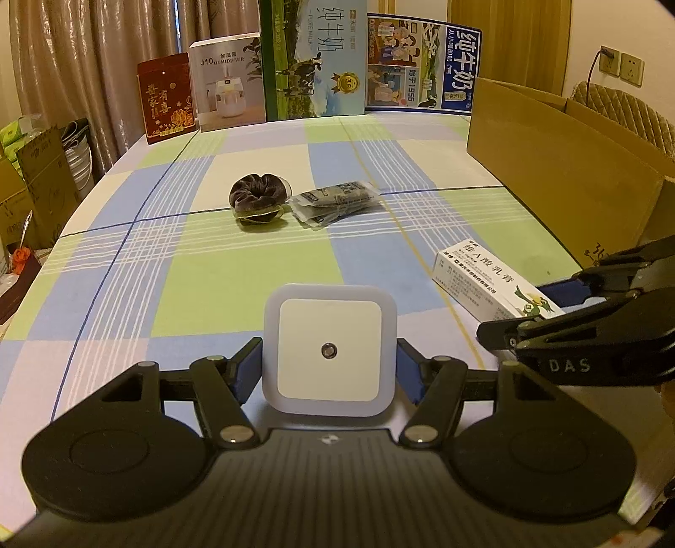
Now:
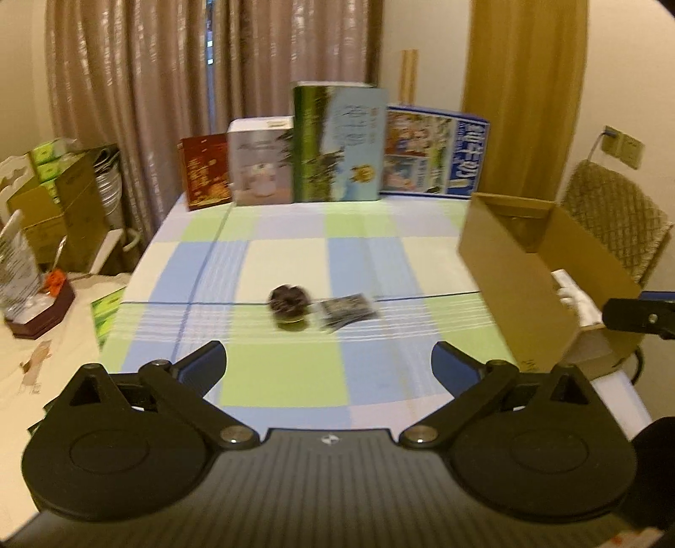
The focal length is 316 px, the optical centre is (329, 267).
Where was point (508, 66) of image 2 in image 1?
out of view
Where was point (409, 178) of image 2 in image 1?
[399, 91]
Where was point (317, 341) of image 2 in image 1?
[300, 240]
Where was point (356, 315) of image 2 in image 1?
[351, 205]
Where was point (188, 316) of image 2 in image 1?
[130, 235]
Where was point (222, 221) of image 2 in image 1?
[184, 145]
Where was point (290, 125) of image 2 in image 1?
[258, 34]
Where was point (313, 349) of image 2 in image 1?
[294, 250]
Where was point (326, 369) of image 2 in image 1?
[315, 272]
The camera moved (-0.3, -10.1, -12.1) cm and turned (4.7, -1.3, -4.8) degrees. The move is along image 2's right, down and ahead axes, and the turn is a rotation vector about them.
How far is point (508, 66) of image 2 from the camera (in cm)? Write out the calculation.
Match in image 1: out of view, so can't triangulate
Depth ≈ 65.1 cm
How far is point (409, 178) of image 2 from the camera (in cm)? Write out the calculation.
Match in image 1: (399, 91)
Lens distortion: too large to triangulate
Depth ≈ 74.8 cm
